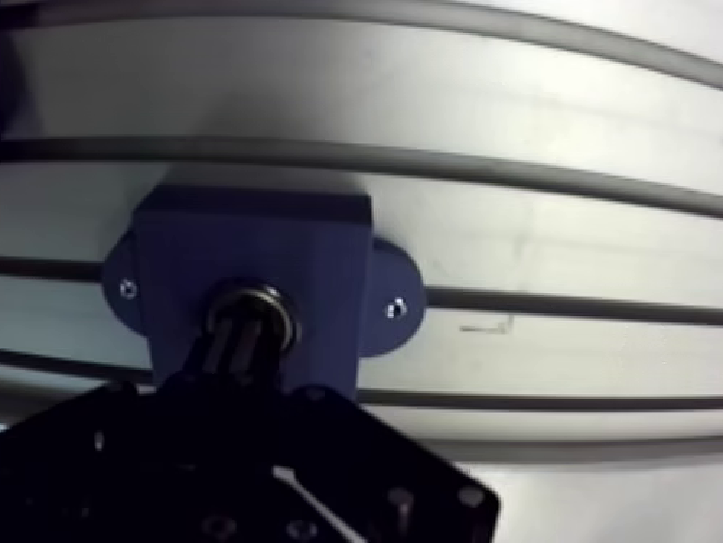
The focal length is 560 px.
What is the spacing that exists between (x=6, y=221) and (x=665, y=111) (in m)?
0.252

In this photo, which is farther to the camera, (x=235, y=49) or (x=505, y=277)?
(x=505, y=277)

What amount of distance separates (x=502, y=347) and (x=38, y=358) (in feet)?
0.679

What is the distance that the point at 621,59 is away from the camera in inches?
6.47

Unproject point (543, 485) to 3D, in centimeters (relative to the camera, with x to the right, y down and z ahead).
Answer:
(8.8, 10.2, 24.1)

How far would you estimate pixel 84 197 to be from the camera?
18.3 cm

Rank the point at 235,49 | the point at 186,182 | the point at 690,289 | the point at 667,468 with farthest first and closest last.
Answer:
1. the point at 667,468
2. the point at 690,289
3. the point at 186,182
4. the point at 235,49

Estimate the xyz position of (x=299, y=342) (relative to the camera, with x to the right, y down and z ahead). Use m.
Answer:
(-0.020, 0.023, 0.178)

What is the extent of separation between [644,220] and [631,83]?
5.3 cm

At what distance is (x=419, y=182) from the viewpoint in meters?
0.183

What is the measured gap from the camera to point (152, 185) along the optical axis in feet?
0.597

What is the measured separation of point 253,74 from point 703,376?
23.5 cm

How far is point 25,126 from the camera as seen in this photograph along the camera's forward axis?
0.555ft

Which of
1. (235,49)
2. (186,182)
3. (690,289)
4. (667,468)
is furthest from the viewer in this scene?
(667,468)

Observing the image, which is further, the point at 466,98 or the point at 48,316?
the point at 48,316

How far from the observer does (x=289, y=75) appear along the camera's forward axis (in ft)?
0.543

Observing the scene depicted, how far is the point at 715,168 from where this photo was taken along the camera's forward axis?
17.8 cm

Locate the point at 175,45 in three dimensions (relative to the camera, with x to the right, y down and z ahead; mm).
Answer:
(-59, -73, 160)

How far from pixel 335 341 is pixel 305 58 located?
0.301 feet

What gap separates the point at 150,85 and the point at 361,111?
7.0cm

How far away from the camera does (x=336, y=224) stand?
0.164m

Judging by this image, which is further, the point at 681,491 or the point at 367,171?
the point at 681,491

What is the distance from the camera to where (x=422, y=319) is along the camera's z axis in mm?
197
